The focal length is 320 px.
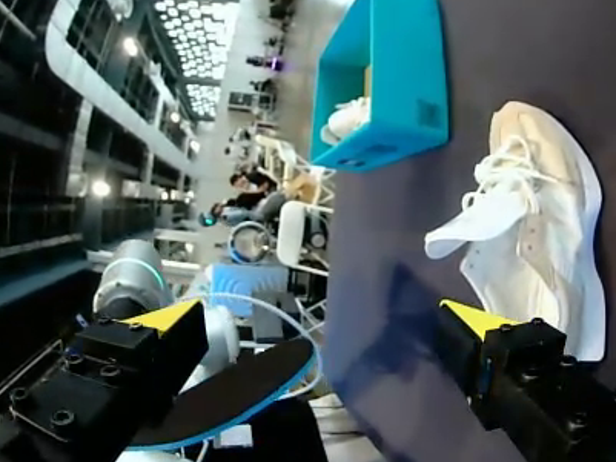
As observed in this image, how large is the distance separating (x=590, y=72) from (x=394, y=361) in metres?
0.580

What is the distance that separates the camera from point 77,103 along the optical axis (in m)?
4.756

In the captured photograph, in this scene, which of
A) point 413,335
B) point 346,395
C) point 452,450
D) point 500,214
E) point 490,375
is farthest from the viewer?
point 346,395

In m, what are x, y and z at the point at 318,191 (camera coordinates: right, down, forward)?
(0.085, -0.317, 2.560)

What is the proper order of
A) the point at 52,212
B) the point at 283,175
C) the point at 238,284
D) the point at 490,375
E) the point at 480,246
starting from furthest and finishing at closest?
the point at 52,212
the point at 238,284
the point at 283,175
the point at 480,246
the point at 490,375

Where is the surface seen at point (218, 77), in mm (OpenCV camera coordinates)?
(-2207, -3646, 6973)

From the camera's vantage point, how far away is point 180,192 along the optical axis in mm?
7521

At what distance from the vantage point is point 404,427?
1.687 feet

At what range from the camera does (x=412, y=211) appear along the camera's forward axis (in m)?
0.571

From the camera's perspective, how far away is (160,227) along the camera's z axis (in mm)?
7312

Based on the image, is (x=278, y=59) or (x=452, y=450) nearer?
(x=452, y=450)

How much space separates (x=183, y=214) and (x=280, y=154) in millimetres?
5467

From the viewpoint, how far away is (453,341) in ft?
0.310

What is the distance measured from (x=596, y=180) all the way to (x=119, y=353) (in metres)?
0.351

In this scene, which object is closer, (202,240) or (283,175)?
(283,175)

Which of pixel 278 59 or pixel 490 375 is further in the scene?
pixel 278 59

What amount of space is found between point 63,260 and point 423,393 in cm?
693.7

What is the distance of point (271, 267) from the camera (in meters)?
3.325

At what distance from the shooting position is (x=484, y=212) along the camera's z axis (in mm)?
215

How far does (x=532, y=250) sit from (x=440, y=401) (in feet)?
1.152

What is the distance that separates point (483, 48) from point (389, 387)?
2.089 ft

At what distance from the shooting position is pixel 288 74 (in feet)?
19.516

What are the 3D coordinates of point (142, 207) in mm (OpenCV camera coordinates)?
(-4081, -459, 7207)
